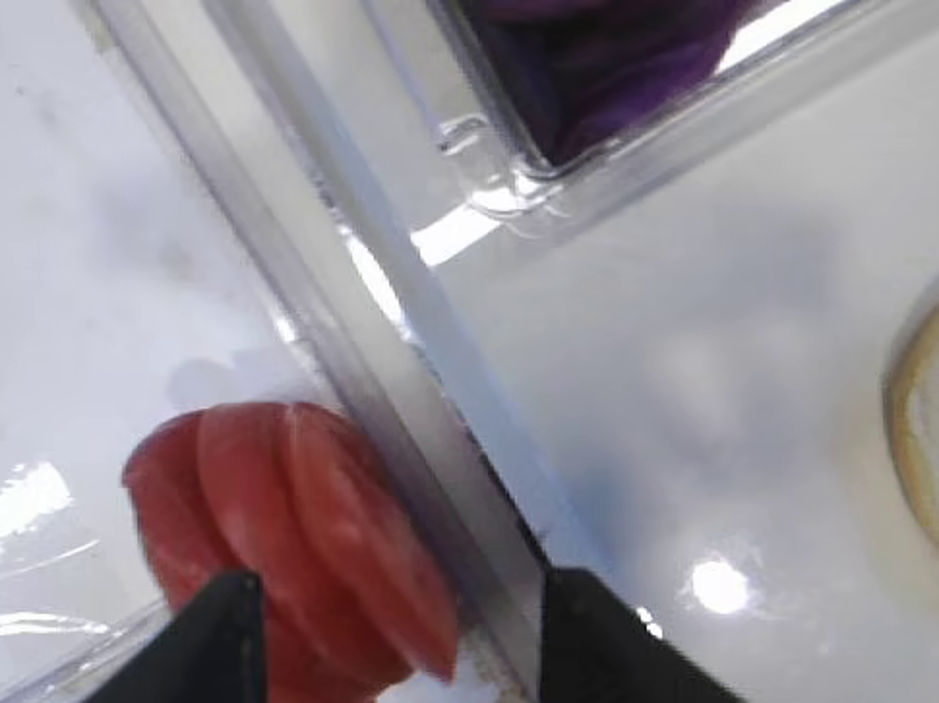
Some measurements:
Query: Say whether the red tomato slices is less than 7 inches from the pincer tips.
Result: yes
